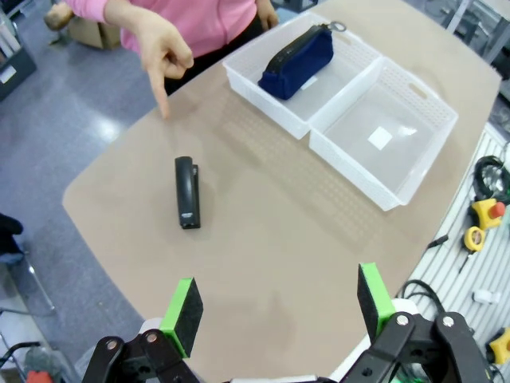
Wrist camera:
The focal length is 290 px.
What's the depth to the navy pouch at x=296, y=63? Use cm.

54.3

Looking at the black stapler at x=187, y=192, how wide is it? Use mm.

37

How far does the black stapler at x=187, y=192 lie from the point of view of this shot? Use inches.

18.1

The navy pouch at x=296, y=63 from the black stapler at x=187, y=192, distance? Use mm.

338

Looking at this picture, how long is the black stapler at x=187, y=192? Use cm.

11.9

